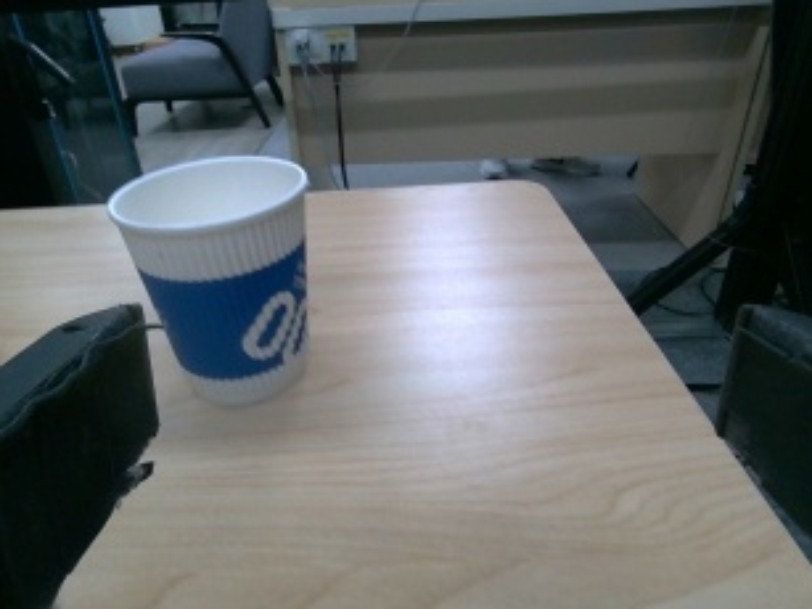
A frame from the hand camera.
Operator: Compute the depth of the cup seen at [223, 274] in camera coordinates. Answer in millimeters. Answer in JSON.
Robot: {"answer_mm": 215}
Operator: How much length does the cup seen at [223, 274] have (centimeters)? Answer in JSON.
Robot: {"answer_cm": 10.8}
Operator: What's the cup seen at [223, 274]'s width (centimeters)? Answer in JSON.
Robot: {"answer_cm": 6.3}
